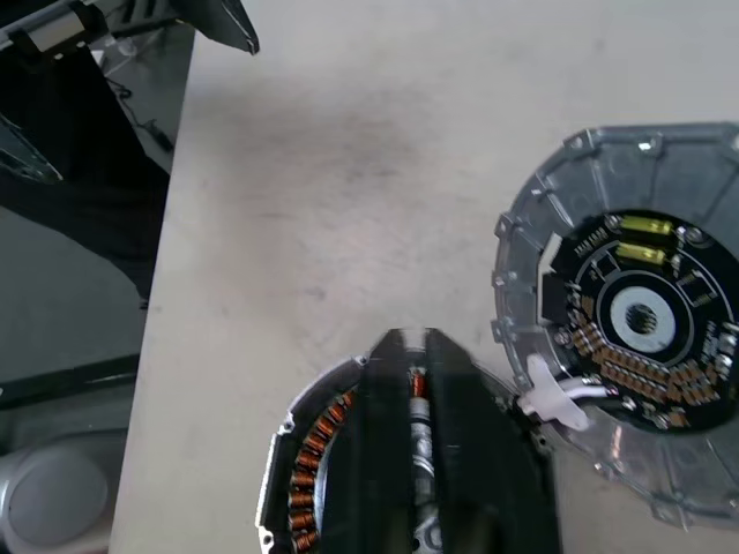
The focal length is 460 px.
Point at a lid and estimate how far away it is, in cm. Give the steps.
Pixel: (617, 266)
Edges: (616, 127), (616, 479)
Span in the image = 479 - 127 = 352 px
Actual span ≈ 8.5 cm
Depth = focal length · actual span / span in the image = 460 · 8.5 / 352 = 11.1 cm
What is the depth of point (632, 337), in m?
0.110
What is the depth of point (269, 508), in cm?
14.0
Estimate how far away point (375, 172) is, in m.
0.247
